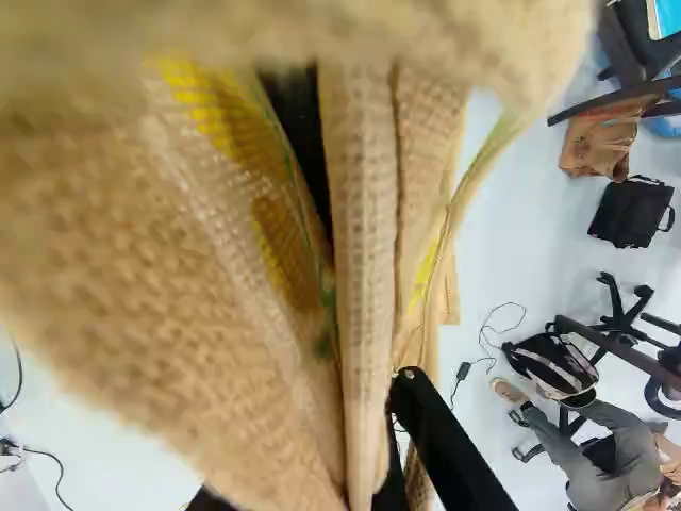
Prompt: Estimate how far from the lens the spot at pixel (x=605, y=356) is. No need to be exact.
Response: 65 inches, roughly.

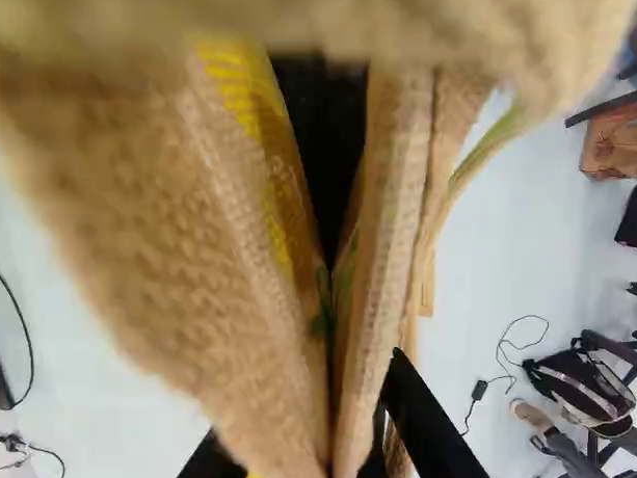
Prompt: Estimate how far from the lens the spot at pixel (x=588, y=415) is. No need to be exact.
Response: 42 inches, roughly.

